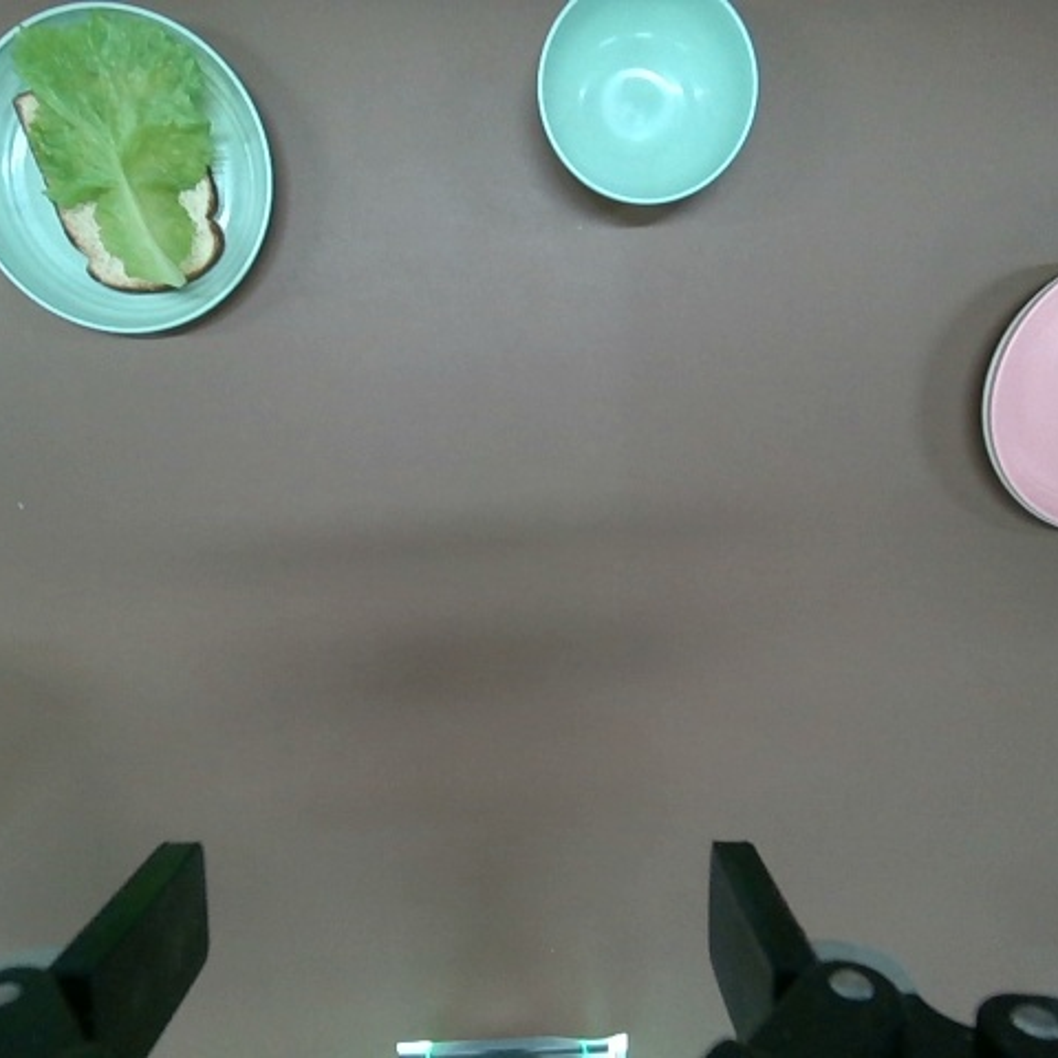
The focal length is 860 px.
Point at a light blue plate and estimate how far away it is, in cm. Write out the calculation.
Pixel: (646, 82)
Edges: (538, 102), (757, 102)
Size in the image = 757 − 538 = 219 px
Physical size ≈ 13.5 cm
Distance from the camera = focal length × physical size / size in the image = 860 × 13.5 / 219 = 53.0 cm
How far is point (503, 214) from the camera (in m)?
0.579
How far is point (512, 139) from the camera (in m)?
0.568
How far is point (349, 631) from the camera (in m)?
0.640
